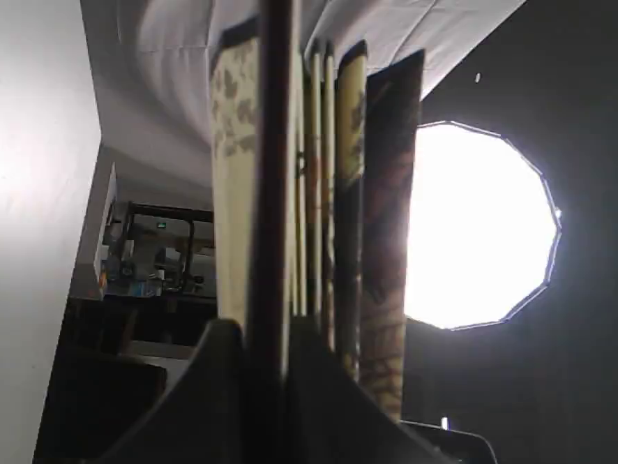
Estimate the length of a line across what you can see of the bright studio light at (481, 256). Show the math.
Real size ~ 87.3 cm
Opposite edges: (475, 325), (492, 134)
Apparent size = sqrt((492 - 475)**2 + (325 - 134)**2) = 192 px
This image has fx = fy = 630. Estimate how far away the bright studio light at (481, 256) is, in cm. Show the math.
Depth = focal length * real size / apparent size = 630 * 87.3 / 192 = 286.5 cm
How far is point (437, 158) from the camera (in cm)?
294.4
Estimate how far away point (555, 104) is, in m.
3.619
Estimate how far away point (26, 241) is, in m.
0.401
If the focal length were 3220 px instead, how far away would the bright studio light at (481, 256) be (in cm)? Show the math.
Depth = focal length * real size / apparent size = 3220 * 87.3 / 192 = 1464.1 cm
